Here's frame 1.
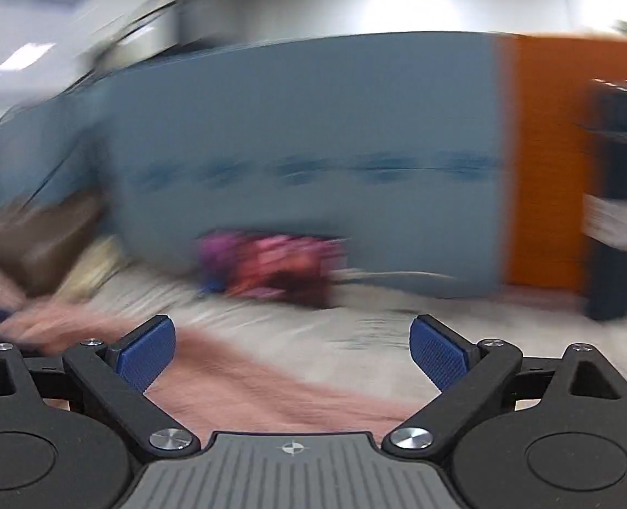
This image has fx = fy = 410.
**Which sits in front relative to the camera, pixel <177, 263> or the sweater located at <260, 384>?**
I'd say the sweater located at <260, 384>.

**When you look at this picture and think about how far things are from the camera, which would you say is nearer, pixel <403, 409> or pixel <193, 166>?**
That would be pixel <403, 409>.

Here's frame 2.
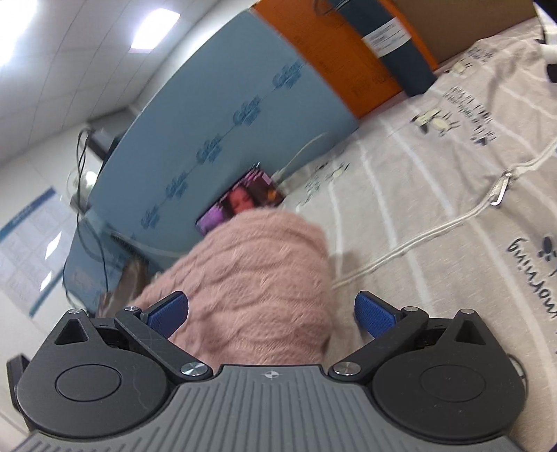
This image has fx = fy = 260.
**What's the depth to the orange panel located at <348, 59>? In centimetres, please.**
The camera is 34.4cm from the orange panel located at <348, 59>.

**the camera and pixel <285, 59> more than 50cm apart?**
no

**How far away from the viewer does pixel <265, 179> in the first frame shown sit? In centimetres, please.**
Looks like 41.4cm.

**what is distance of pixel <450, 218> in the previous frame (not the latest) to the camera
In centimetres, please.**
Its depth is about 38.2cm.

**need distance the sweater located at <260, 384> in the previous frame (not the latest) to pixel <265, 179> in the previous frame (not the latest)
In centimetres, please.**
Best guess: 23.7cm.

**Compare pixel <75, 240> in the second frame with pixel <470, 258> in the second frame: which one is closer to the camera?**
I'd say pixel <470, 258> in the second frame.

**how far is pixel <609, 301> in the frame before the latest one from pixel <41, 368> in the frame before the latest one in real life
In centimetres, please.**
Roughly 40.5cm in a straight line.

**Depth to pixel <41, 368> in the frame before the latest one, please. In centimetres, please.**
About 7.6cm.

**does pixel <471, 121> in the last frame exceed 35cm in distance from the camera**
no

